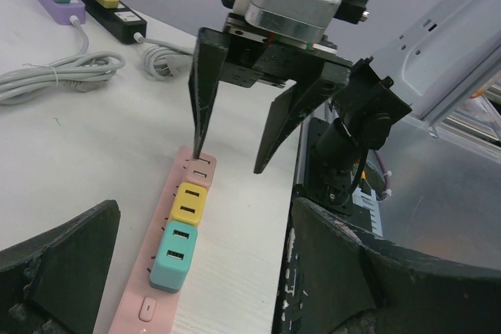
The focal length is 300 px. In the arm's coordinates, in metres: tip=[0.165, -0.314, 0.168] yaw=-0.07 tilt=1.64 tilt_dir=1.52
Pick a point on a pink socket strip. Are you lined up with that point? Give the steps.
Pink socket strip: pixel (148, 304)
Going straight down, the gripper lands at: (169, 292)
Error right in the image ~ -0.014 m
Error up in the image ~ -0.005 m
Image right, in the arm's axes = (cos(yaw), sin(yaw)) = (cos(-0.07), sin(-0.07)) = (0.998, -0.070)
Image up, in the arm's axes = (-sin(yaw), cos(yaw)) = (0.070, 0.998)
Move = error right * image right + error up * image up = -0.014 * (0.998, -0.070) + (-0.005) * (0.070, 0.998) = (-0.014, -0.004) m
Goal = tip + move = (0.165, -0.314) + (-0.014, -0.004) = (0.151, -0.318) m
Distance to move = sqrt((-0.014)**2 + (-0.004)**2) = 0.015 m
Lined up (within 0.02 m)? 0.015 < 0.02, so yes
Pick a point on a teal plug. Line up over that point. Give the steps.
Teal plug: pixel (171, 267)
Going straight down, the gripper lands at: (169, 292)
Error right in the image ~ -0.004 m
Error up in the image ~ 0.007 m
Image right, in the arm's axes = (cos(yaw), sin(yaw)) = (cos(-0.07), sin(-0.07)) = (0.998, -0.070)
Image up, in the arm's axes = (-sin(yaw), cos(yaw)) = (0.070, 0.998)
Move = error right * image right + error up * image up = -0.004 * (0.998, -0.070) + 0.007 * (0.070, 0.998) = (-0.004, 0.007) m
Goal = tip + move = (0.165, -0.314) + (-0.004, 0.007) = (0.161, -0.307) m
Distance to move = sqrt((-0.004)**2 + 0.007**2) = 0.008 m
Already lined up (within 0.02 m)? 0.008 < 0.02, so yes
